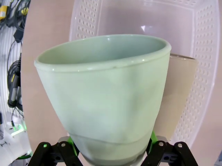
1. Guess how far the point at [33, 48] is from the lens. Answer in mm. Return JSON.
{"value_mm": 270}
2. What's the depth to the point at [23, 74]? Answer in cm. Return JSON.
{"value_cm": 28.9}
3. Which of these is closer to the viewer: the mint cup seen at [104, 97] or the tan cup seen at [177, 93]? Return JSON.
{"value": "mint cup"}
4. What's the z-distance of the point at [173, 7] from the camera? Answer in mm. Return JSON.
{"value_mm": 197}
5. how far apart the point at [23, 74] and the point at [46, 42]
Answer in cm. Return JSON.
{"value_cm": 11.6}
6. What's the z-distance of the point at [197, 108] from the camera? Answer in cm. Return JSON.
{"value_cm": 16.9}
